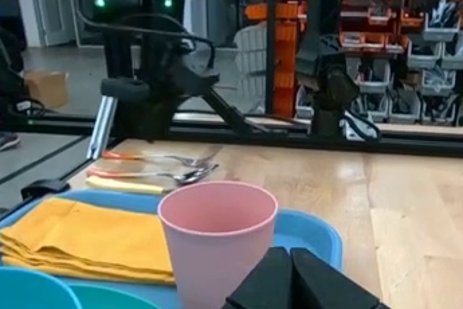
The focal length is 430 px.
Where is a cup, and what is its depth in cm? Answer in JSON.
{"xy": [216, 214], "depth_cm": 33.4}
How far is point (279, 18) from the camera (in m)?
2.699
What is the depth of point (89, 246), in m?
0.440
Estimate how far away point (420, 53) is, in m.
2.196
